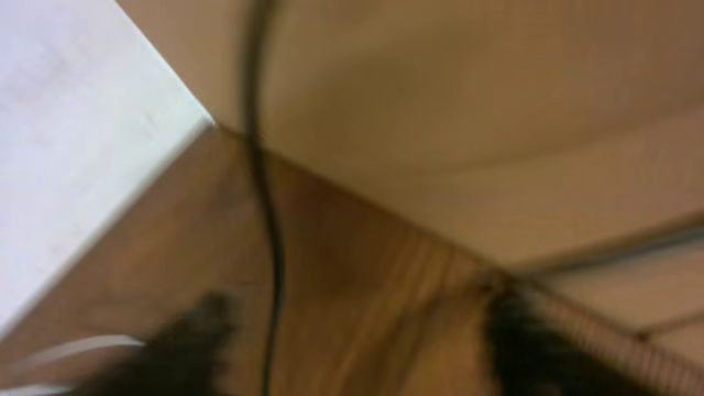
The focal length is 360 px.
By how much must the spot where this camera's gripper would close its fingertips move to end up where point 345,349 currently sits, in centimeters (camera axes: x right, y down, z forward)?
(-0.2, 7.3, 15.6)

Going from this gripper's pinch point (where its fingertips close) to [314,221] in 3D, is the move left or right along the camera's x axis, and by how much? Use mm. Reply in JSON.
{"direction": "left", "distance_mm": 30}

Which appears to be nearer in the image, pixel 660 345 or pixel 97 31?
pixel 660 345

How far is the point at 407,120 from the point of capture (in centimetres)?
19.2

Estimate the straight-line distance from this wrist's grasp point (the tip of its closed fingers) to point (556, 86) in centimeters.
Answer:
11.3

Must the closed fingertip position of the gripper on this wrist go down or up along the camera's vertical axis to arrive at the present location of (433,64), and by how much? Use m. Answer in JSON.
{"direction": "up", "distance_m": 0.091}

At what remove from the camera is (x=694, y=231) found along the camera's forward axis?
0.483 feet

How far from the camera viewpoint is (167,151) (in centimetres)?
37.1

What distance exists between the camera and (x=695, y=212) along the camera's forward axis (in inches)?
5.52

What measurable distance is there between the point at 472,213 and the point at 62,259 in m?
0.363

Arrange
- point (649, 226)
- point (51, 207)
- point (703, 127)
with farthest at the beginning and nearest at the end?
1. point (51, 207)
2. point (649, 226)
3. point (703, 127)

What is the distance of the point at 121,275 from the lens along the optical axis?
0.323 metres

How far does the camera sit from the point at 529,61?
0.418 ft

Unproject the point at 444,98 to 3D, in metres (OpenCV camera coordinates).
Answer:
(0.044, -0.045, 0.164)

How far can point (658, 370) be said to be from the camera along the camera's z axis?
0.682ft

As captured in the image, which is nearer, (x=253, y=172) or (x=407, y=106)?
(x=407, y=106)

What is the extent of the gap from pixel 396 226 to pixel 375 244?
23 mm

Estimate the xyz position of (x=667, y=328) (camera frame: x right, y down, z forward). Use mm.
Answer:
(187, 77, 208)

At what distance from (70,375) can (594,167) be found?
387 millimetres

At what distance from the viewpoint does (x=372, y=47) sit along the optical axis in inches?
6.48

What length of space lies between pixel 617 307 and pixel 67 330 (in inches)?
16.59

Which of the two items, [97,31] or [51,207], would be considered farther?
[51,207]

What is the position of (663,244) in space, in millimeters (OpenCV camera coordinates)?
(145, 22, 162)

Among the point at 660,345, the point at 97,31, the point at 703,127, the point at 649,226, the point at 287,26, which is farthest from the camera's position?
the point at 97,31

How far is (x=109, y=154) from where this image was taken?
325 millimetres

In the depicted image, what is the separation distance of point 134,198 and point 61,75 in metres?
0.132

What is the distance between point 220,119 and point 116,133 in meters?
0.099
